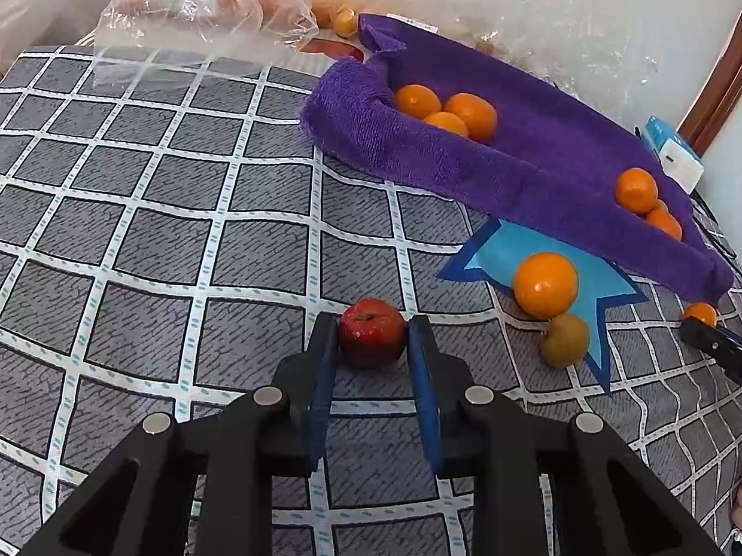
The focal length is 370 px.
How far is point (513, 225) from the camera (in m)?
0.209
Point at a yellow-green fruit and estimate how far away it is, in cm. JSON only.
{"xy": [564, 344], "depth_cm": 14.0}
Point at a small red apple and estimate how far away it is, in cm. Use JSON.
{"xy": [371, 330], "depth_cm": 11.3}
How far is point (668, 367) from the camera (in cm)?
17.0
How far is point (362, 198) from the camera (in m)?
0.185
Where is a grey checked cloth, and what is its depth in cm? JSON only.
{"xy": [112, 255], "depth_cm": 12.0}
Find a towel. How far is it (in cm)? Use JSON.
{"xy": [555, 158], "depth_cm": 28.7}
